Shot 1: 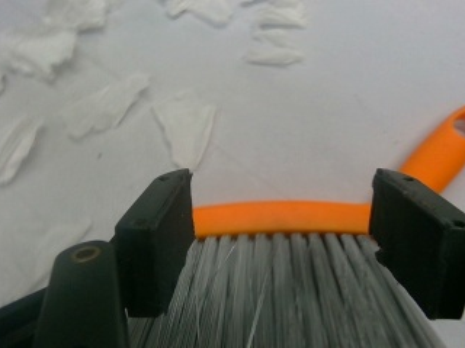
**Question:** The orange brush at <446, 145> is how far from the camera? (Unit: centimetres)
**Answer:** 16.4 centimeters

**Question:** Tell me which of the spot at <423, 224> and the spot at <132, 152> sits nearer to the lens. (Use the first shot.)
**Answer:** the spot at <423, 224>

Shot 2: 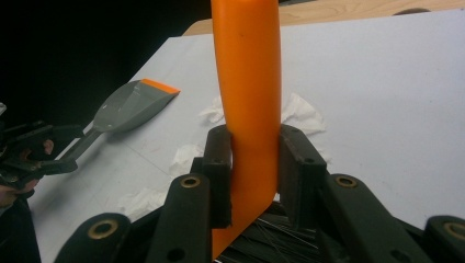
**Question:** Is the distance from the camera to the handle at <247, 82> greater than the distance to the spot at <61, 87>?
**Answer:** no

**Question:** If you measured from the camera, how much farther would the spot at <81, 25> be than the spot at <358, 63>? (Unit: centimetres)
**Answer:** 59.3 centimeters

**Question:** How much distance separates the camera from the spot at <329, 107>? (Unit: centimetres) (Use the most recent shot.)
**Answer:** 25.1 centimeters

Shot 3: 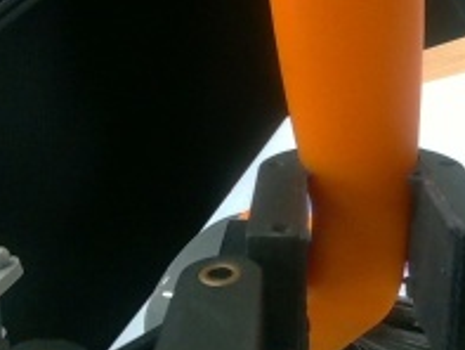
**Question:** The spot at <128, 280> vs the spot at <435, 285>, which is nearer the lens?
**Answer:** the spot at <435, 285>

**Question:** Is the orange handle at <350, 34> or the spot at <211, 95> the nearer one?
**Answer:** the orange handle at <350, 34>

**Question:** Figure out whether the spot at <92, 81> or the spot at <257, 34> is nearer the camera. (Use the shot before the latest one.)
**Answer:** the spot at <257, 34>

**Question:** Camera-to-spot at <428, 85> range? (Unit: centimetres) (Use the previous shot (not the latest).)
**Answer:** 21.2 centimeters

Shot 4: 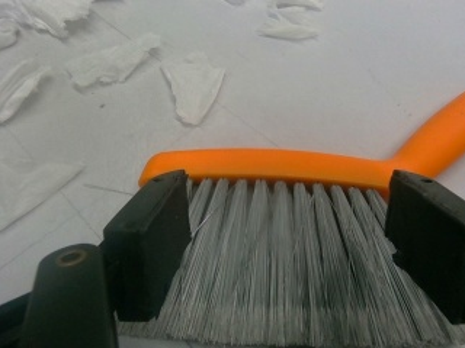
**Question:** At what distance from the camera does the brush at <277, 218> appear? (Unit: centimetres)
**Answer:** 11.3 centimeters

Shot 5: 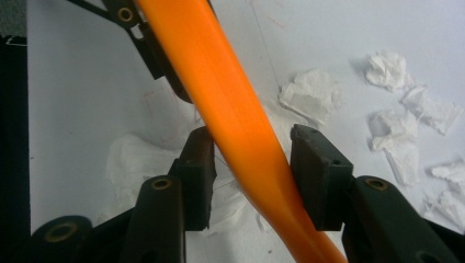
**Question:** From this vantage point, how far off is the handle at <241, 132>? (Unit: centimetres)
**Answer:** 8.5 centimeters

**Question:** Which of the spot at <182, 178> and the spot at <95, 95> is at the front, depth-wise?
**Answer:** the spot at <182, 178>

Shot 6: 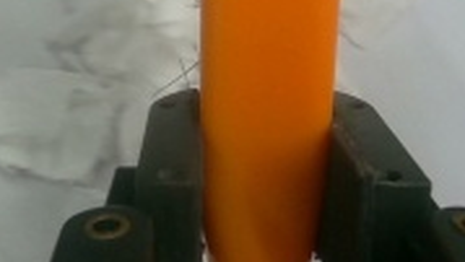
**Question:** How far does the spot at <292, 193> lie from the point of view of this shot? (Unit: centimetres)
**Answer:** 9.2 centimeters

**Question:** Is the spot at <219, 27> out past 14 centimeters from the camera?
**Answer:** no

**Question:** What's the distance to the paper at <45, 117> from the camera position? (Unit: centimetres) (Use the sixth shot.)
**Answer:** 22.1 centimeters

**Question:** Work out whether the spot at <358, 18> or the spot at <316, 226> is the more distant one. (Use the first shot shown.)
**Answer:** the spot at <358, 18>

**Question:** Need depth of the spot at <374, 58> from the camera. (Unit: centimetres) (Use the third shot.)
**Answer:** 8.2 centimeters

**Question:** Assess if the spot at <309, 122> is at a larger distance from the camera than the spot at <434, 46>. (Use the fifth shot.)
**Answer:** no

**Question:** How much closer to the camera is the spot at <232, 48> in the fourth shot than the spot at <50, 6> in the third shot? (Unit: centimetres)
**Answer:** 115.8 centimeters

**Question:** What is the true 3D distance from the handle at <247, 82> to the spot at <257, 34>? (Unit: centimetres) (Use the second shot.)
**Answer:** 1.7 centimeters

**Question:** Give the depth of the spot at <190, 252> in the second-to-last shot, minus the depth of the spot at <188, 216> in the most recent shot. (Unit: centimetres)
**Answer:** 8.7 centimeters

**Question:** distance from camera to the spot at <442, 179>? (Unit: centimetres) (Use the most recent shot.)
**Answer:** 24.3 centimeters

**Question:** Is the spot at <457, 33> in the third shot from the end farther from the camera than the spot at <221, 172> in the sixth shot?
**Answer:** yes

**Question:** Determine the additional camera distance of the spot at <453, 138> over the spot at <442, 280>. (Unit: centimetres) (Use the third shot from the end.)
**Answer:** 8.0 centimeters

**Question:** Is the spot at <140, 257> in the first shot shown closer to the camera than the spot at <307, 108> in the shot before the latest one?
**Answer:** yes

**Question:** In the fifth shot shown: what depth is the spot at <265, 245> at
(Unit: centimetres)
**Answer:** 17.4 centimeters

